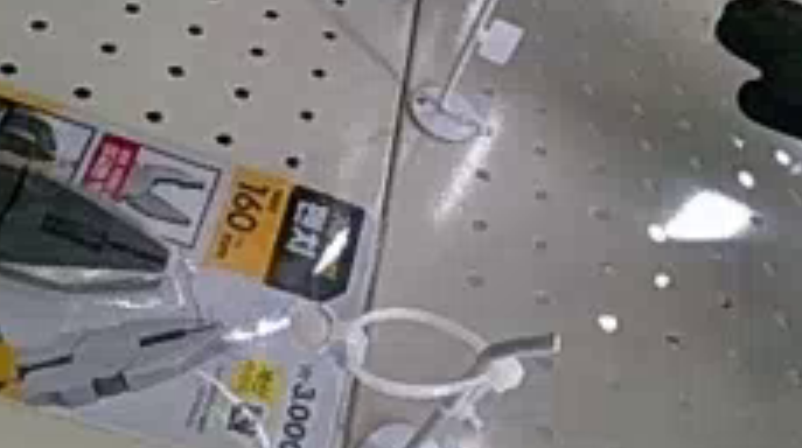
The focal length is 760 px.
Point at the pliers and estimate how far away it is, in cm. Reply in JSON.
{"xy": [106, 362], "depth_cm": 15.8}
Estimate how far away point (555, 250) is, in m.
0.317
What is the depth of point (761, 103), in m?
0.288
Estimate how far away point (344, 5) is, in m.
0.378
